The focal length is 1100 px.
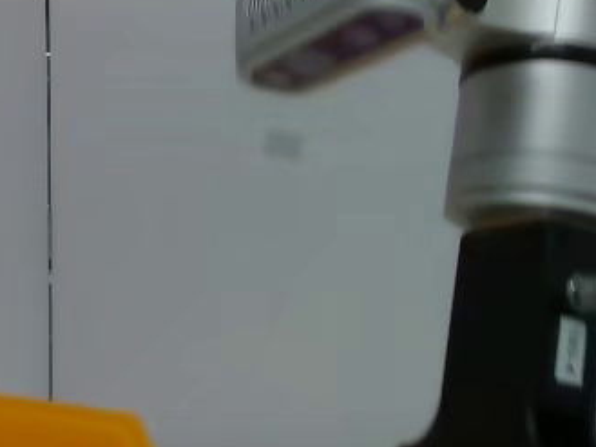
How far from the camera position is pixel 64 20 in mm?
884

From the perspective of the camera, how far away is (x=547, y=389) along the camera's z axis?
0.35 m

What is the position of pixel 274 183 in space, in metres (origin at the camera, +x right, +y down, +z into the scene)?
(-0.018, -0.031, 0.861)

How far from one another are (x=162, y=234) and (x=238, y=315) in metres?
0.09

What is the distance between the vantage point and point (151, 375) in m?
0.88

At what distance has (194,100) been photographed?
870mm

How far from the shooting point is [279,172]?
0.86m

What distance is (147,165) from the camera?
2.881 feet

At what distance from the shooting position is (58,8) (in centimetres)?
88.4

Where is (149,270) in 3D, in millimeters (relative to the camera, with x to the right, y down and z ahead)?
(-119, 38, 881)

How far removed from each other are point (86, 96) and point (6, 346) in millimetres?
211

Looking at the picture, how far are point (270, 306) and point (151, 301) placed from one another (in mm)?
99

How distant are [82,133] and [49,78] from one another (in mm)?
52

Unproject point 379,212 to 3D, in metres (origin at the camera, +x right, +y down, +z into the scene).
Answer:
(0.062, -0.008, 0.848)

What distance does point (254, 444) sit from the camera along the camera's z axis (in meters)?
0.87

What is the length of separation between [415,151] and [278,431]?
243mm

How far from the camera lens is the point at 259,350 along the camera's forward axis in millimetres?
866

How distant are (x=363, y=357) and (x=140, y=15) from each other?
321mm
